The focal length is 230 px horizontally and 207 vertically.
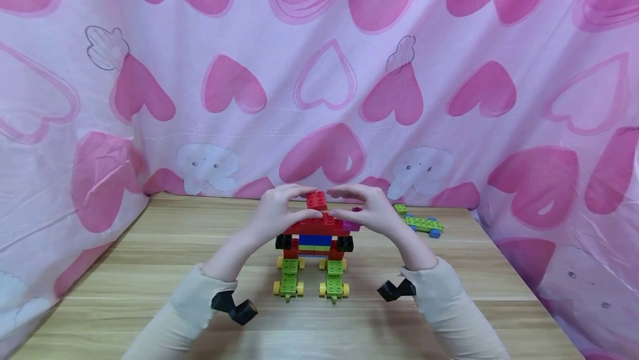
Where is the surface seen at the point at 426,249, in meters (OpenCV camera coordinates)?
(0.160, 0.116, 0.343)

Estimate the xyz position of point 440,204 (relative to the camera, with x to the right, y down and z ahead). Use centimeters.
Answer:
(39.6, 9.2, 75.4)

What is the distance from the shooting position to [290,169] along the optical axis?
664 mm

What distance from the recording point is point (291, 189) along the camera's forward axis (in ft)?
1.190

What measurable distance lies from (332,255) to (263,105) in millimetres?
410

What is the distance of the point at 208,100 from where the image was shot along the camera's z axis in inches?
21.36

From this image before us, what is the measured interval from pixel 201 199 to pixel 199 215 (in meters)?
0.141

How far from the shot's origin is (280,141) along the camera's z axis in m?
0.616

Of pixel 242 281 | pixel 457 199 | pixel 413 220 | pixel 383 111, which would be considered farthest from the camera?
pixel 457 199

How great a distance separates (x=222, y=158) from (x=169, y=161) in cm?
14.8

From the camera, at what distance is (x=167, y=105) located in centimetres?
54.1

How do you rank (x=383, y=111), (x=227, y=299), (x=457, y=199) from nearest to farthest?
1. (x=227, y=299)
2. (x=383, y=111)
3. (x=457, y=199)

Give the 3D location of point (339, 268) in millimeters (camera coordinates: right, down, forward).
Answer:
(44, 206, 486)

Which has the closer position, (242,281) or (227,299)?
(227,299)

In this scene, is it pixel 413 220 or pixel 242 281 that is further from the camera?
pixel 413 220

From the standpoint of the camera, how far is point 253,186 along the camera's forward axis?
0.702m

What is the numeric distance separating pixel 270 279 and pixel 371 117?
19.26 inches

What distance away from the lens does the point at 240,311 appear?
315 millimetres

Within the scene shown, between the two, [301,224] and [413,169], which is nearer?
[301,224]

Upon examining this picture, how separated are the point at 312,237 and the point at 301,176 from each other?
0.896ft

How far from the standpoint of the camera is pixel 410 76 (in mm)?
536

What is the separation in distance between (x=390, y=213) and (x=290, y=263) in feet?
0.834

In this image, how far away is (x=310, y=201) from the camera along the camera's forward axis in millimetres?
376
